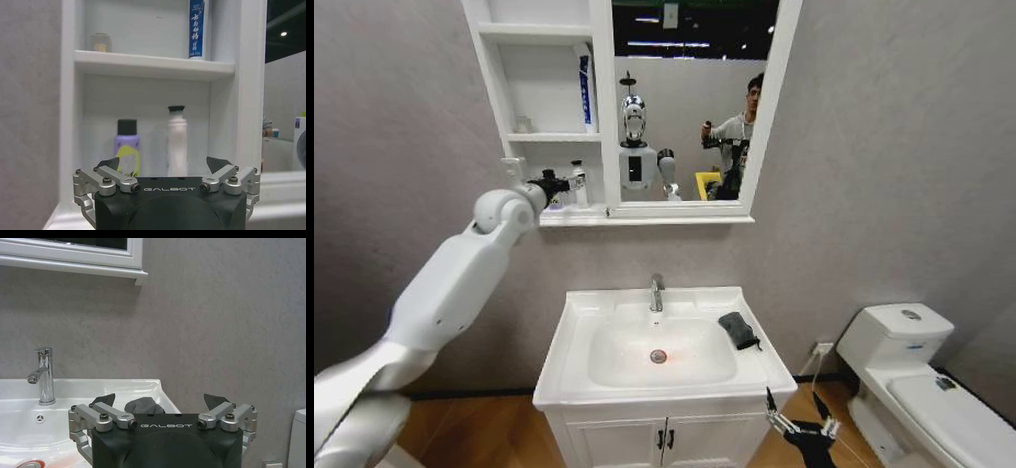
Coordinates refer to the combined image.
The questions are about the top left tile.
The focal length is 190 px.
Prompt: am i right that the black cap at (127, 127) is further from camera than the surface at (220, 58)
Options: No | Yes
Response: No

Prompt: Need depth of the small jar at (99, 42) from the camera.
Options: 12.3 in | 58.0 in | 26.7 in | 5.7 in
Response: 12.3 in

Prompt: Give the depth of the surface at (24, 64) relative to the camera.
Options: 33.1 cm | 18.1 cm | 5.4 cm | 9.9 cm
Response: 33.1 cm

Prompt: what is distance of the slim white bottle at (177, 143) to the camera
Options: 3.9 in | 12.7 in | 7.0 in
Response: 12.7 in

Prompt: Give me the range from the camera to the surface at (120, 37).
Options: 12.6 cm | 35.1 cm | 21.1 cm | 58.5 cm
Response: 35.1 cm

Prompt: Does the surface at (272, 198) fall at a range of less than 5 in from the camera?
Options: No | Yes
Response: No

